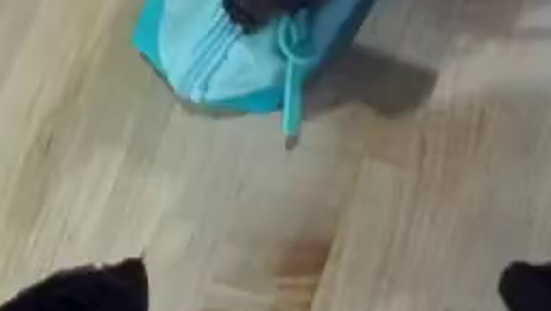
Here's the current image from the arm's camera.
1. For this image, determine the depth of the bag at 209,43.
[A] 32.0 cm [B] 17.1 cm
A
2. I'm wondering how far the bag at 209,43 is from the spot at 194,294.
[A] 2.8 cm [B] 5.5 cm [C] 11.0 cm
C
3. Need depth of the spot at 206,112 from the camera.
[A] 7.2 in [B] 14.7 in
B
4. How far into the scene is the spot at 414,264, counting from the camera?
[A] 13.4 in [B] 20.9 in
A
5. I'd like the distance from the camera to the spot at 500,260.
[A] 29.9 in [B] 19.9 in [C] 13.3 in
C
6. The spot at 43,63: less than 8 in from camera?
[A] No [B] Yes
A
